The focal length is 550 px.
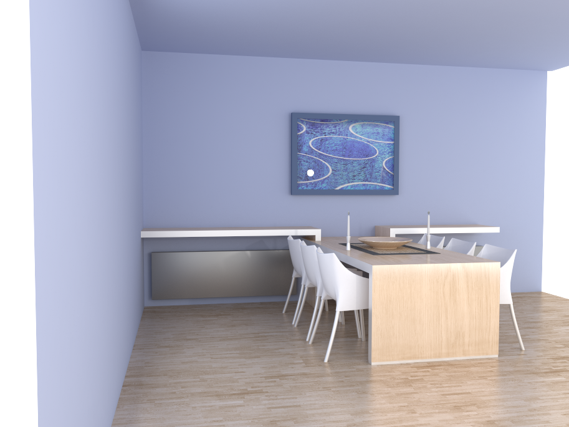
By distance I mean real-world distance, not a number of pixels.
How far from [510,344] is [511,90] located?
3.44m

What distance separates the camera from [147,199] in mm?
5872

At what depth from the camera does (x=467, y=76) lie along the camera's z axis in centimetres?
651

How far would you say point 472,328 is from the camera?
408 centimetres

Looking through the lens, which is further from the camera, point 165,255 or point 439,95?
point 439,95

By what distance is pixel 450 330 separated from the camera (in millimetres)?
4049

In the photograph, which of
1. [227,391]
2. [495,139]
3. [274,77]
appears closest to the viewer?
[227,391]

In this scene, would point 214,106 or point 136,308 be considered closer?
point 136,308

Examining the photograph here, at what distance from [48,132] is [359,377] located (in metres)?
2.77

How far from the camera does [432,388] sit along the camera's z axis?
3.49 metres

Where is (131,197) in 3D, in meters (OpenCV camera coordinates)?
(-1.21, -0.13, 4.38)

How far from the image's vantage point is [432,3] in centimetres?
429

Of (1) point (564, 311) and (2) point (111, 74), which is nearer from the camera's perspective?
(2) point (111, 74)

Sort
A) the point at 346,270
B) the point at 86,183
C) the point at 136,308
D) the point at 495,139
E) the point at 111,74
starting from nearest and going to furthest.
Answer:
the point at 86,183 → the point at 111,74 → the point at 346,270 → the point at 136,308 → the point at 495,139

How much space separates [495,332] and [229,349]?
2.03m

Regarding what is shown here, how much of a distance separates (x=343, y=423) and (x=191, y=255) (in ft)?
10.8

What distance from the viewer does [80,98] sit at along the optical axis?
206 centimetres

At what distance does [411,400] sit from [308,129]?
3515 mm

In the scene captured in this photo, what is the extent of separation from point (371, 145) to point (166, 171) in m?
2.29

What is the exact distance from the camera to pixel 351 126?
6.19 m

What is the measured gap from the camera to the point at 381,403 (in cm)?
324

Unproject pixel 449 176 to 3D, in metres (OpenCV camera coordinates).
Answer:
(1.95, -0.43, 6.52)

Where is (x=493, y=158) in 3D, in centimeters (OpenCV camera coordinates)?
(250, -66, 662)
